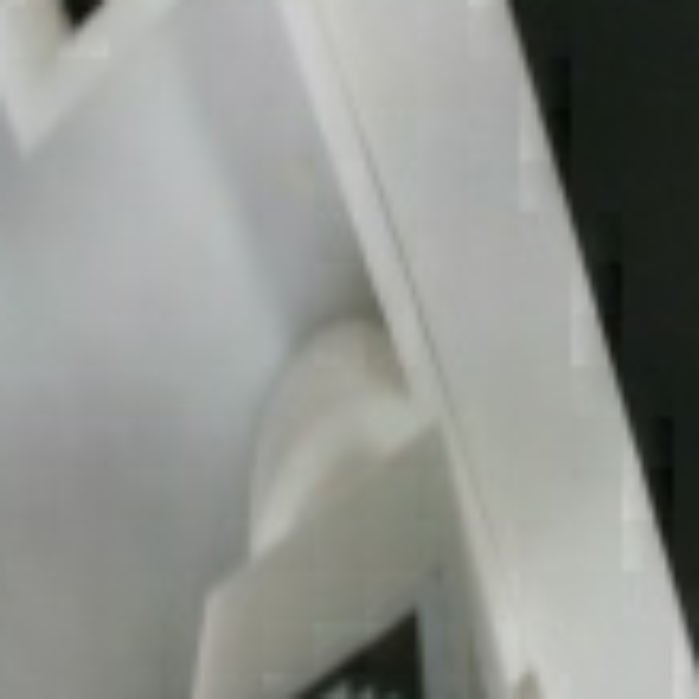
Q1. i need the depth for point (112, 317)
Reply in plain English.
A1. About 15.3cm.

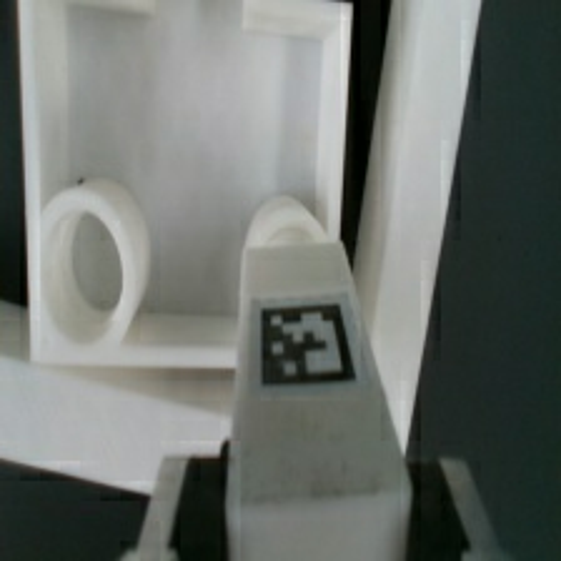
Q2. i need the depth for point (527, 118)
Reply in plain English.
A2. About 17.3cm.

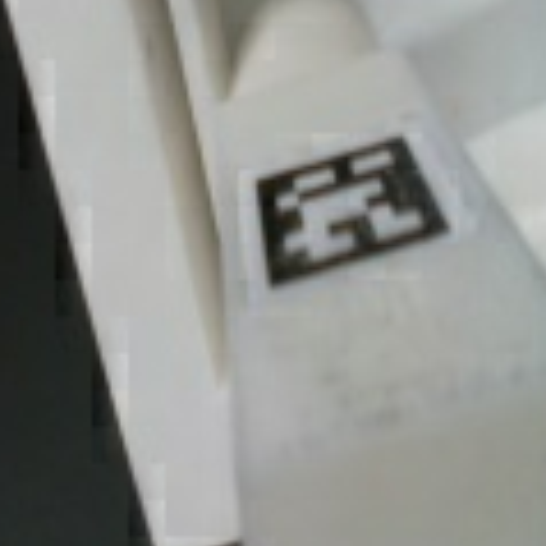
Q3. i need the depth for point (139, 305)
Reply in plain English.
A3. About 13.4cm.

